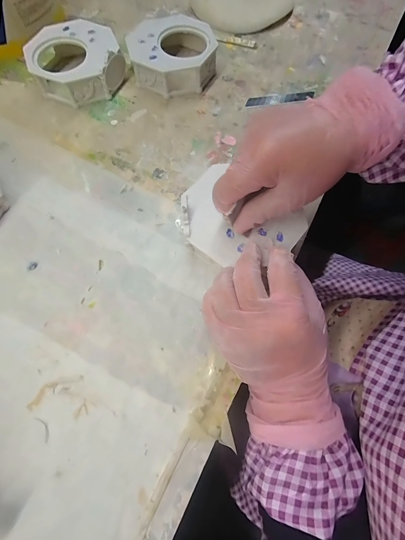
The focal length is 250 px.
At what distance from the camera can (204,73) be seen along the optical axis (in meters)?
0.347

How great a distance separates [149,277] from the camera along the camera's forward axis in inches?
10.28

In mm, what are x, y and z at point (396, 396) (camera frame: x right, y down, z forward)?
(144, 94, 189)

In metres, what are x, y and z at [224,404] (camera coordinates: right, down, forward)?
(0.019, 0.117, 0.221)

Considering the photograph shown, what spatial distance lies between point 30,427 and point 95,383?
6.0 cm

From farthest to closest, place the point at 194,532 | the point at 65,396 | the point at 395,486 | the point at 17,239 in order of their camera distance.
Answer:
the point at 194,532
the point at 17,239
the point at 65,396
the point at 395,486

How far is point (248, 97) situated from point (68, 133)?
0.247 meters

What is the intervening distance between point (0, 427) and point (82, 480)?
0.274 ft

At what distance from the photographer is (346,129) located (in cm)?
17.1

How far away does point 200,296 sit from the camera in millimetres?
255

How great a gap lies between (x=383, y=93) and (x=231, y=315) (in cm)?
18.1

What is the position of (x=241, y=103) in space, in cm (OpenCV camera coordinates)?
(5.4, -22.9, 34.9)

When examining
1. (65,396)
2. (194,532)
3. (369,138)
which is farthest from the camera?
(194,532)

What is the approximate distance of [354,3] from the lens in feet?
1.451

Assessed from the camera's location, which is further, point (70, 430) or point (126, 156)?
point (126, 156)

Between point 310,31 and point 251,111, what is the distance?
213mm

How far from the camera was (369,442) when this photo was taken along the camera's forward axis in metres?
0.182

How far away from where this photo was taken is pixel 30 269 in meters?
0.263

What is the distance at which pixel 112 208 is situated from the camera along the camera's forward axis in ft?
0.950

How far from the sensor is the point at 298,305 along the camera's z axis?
0.180 m

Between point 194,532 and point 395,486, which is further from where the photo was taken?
point 194,532

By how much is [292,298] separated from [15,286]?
0.265 metres
